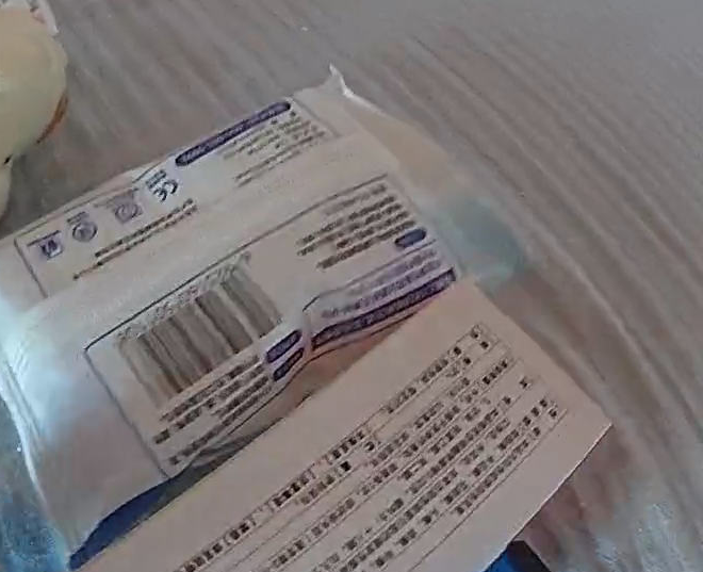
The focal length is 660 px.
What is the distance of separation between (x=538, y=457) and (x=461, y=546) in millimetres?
21

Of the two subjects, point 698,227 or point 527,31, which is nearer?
point 698,227

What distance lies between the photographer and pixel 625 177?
0.600ft

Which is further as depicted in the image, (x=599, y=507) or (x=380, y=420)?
(x=599, y=507)

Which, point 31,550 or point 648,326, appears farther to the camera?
point 648,326

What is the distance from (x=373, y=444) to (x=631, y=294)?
0.303ft

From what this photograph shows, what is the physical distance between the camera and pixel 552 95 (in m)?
0.199

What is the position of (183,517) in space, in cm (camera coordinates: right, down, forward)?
(-2.4, 3.5, 9.1)

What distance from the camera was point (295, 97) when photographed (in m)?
0.156

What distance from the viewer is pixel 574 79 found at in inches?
8.15

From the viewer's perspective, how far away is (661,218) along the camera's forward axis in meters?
0.176

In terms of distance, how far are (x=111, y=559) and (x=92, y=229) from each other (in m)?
0.067

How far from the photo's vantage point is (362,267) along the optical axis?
127mm

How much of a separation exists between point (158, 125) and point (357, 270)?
79 millimetres

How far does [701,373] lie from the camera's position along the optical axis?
14.9cm

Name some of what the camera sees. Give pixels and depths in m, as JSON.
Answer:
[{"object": "white plastic packet", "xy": [190, 294], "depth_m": 0.119}, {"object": "round table", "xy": [626, 273], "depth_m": 0.162}]

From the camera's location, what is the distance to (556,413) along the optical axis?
0.111m

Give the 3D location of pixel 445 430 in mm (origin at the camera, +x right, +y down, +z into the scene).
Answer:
(16, 23, 106)
